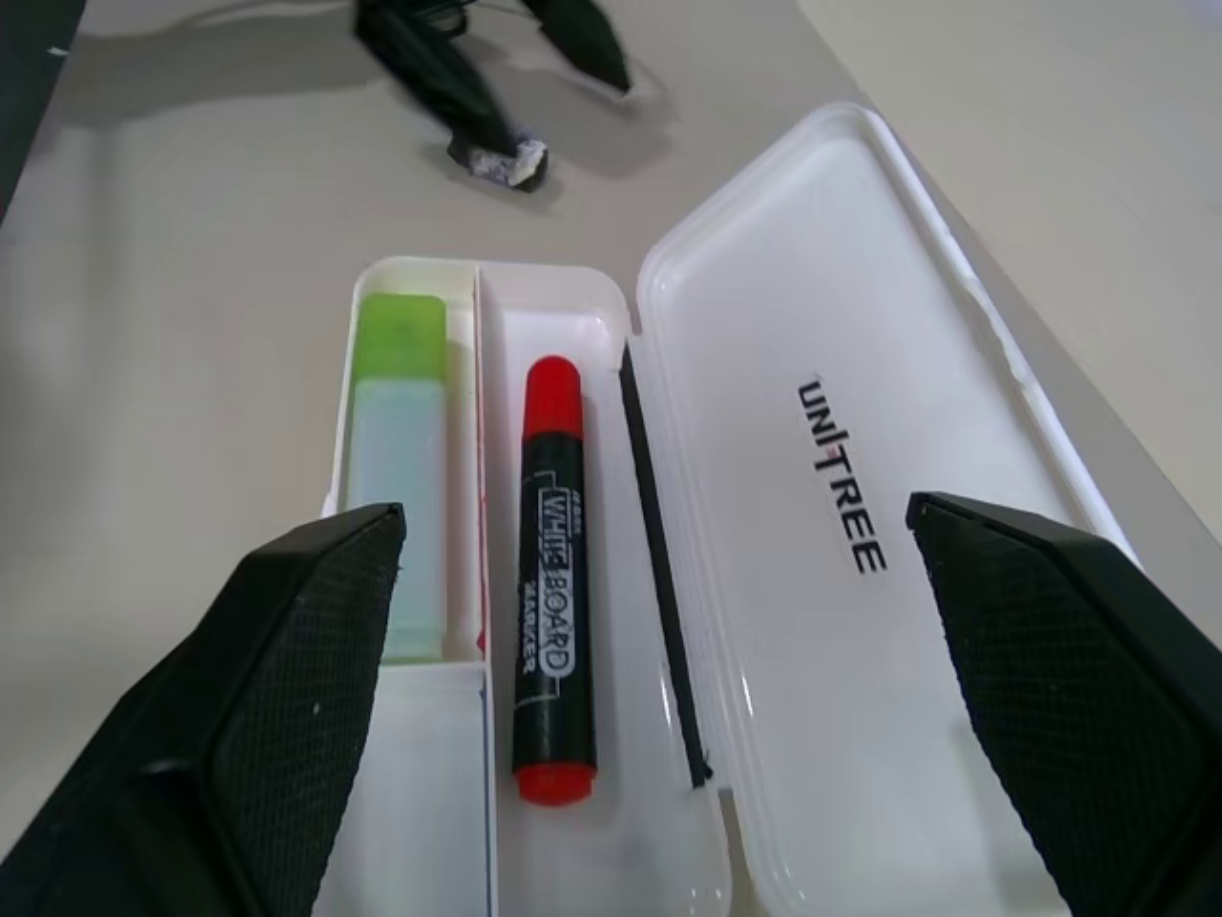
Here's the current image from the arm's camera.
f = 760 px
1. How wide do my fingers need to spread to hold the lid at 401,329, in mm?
Somewhere near 26 millimetres.
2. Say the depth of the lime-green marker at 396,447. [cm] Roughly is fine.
Maybe 20 centimetres.
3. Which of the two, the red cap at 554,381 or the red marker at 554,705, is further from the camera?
the red cap
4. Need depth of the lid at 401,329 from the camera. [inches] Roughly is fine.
It's roughly 9 inches from the lens.
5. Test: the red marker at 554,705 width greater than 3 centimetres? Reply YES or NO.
NO
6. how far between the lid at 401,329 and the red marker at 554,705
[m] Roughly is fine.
Approximately 0.12 metres.
